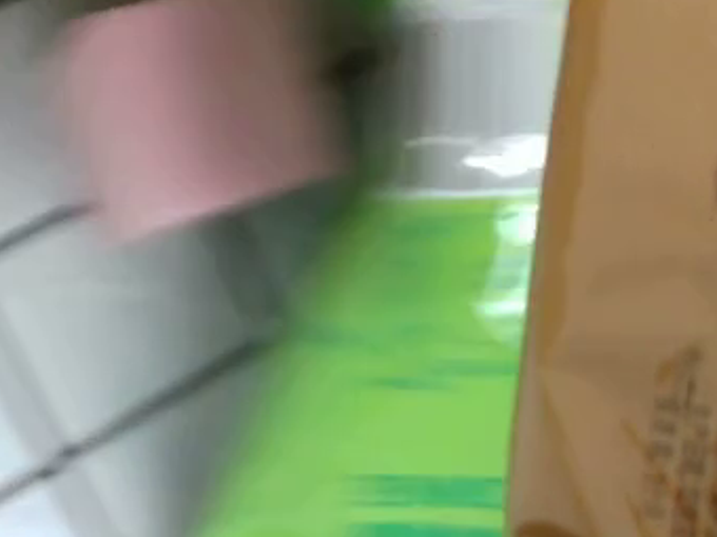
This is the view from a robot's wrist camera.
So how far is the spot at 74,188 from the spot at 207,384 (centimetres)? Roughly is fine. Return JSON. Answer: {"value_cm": 5}
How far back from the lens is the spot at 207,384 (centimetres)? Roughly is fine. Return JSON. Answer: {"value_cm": 25}
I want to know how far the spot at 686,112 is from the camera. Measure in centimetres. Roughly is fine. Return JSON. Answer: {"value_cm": 10}
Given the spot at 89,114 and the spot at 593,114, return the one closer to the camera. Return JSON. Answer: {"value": "spot at 593,114"}
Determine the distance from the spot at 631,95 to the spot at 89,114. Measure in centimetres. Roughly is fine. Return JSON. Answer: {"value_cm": 14}
